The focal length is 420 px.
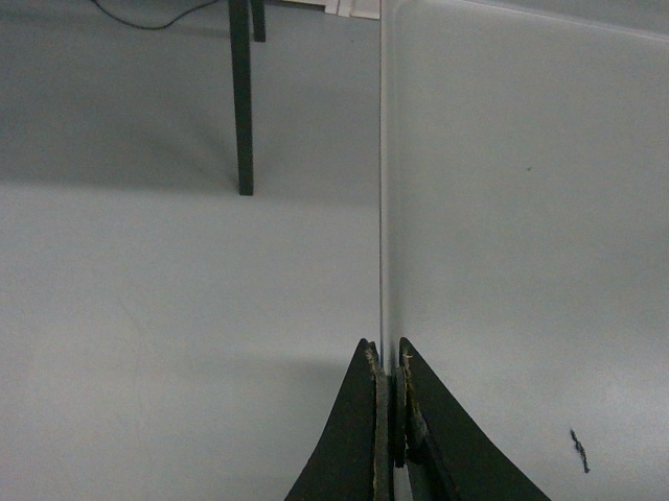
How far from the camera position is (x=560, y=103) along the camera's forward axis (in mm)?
172

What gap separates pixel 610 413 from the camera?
0.366 feet

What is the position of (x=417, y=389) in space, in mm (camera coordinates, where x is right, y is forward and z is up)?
(14, 79, -25)

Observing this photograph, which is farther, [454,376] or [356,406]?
[454,376]

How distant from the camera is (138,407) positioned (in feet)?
2.811

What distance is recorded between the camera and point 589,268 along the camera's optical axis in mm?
136

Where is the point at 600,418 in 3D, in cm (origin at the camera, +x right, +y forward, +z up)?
(6.7, 10.9, -4.3)

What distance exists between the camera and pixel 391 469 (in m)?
0.080

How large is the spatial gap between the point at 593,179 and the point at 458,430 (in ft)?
0.427

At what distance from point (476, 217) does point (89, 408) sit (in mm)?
963

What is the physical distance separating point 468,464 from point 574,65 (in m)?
0.184

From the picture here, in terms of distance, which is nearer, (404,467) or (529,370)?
(404,467)

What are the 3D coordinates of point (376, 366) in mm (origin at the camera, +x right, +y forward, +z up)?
(7, 86, -23)

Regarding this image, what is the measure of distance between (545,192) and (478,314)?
0.058 metres

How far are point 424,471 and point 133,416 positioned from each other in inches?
36.88

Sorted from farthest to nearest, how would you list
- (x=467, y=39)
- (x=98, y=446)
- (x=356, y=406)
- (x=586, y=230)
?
1. (x=98, y=446)
2. (x=467, y=39)
3. (x=586, y=230)
4. (x=356, y=406)

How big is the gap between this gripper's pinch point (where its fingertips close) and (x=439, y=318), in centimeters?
2.4

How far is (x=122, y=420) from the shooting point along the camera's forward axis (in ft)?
2.770

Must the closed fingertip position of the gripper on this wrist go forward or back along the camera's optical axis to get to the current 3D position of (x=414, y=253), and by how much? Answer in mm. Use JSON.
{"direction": "forward", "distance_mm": 25}

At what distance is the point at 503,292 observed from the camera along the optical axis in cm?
12.0

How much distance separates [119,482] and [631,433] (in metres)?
0.932

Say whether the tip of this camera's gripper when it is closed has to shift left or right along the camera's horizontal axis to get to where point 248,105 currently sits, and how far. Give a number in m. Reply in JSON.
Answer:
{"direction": "left", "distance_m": 0.216}

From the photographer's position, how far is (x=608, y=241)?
147mm

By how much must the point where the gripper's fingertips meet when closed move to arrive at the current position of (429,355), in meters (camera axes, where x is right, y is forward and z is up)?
(0.014, 0.012, -0.004)

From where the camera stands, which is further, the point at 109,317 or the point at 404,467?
the point at 109,317

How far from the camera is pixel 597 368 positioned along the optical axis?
115 millimetres

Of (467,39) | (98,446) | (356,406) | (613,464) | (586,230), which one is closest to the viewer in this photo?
(356,406)
